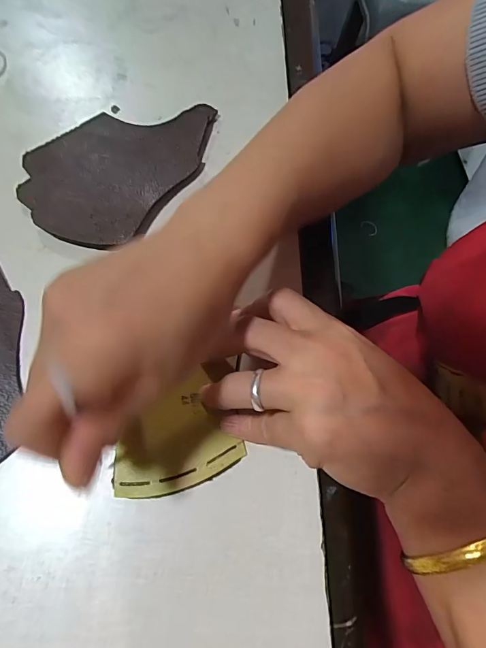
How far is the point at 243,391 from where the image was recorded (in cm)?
19.7

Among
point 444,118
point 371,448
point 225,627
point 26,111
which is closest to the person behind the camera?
point 371,448

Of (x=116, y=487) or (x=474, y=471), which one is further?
(x=116, y=487)

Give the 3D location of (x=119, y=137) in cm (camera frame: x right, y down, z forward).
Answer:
(-10.1, -15.3, 31.7)

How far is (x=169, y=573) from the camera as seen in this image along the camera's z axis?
0.206 m

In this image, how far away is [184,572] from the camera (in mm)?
207

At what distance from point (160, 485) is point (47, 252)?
0.180m

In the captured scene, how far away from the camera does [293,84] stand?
367 millimetres

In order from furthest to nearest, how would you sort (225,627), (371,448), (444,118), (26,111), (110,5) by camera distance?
(110,5) > (26,111) > (444,118) > (225,627) > (371,448)

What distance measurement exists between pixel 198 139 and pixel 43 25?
20.9 cm

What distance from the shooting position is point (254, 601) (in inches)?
8.04

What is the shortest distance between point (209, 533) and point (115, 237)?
20.2 cm

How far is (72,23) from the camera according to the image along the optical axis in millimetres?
373

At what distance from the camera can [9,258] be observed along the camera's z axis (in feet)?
0.899

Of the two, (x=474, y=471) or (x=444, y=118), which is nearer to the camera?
(x=474, y=471)

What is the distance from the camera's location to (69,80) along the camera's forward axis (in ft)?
1.114

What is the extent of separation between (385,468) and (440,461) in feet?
0.082

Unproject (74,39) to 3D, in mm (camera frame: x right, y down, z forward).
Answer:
(-160, -269, 366)

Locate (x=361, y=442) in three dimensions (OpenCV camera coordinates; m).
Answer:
(0.055, 0.055, 0.178)

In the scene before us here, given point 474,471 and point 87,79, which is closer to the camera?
point 474,471

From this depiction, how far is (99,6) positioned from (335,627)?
540 millimetres

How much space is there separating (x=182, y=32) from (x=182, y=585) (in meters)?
0.459

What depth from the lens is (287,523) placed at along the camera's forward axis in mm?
218
